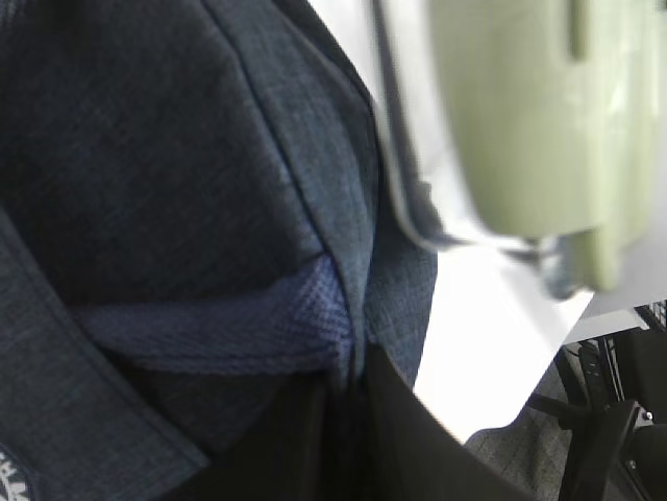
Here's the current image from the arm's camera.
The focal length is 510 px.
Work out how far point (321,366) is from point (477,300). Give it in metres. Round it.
0.39 m
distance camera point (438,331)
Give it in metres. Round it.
0.42 m
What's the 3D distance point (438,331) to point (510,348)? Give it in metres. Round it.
0.09 m
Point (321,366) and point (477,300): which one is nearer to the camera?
point (321,366)
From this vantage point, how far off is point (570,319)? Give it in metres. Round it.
0.54 m
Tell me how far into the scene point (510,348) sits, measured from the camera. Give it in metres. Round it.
0.46 m
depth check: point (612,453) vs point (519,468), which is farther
point (519,468)
